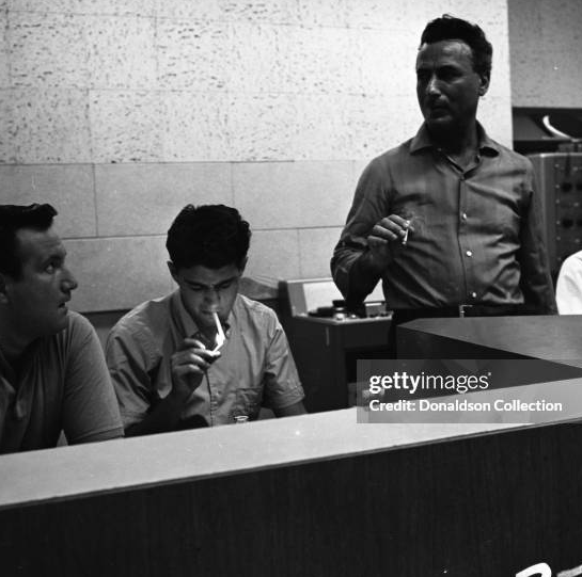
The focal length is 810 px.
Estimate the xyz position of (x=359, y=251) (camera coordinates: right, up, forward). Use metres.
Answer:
(0.19, 0.10, 2.25)

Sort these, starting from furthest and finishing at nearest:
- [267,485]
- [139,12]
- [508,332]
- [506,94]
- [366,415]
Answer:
1. [506,94]
2. [139,12]
3. [508,332]
4. [366,415]
5. [267,485]

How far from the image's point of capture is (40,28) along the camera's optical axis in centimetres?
377

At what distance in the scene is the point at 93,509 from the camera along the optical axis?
22.6 inches

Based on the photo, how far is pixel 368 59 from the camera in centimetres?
434

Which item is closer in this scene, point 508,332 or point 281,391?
point 508,332

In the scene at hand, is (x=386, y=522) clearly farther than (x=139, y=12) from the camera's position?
No

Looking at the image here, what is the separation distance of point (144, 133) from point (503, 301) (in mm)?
2331

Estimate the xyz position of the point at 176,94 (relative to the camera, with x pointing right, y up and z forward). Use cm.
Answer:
(-56, 96, 401)

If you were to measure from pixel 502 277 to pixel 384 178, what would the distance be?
1.39ft

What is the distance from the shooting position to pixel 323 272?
172 inches

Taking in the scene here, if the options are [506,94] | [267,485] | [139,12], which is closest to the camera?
[267,485]

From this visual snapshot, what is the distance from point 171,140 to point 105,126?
0.32 metres

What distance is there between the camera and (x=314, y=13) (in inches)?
166

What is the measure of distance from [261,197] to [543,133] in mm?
2409

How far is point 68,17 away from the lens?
3804mm

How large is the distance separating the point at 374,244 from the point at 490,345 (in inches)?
34.1

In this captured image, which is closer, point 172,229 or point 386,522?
point 386,522

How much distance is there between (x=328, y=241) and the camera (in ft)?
14.4

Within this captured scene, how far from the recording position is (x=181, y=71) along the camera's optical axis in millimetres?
4006

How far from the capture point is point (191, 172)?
4.07m

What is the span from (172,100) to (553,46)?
9.99 ft

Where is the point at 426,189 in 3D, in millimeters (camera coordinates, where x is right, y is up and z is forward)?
(376, 275, 2249)
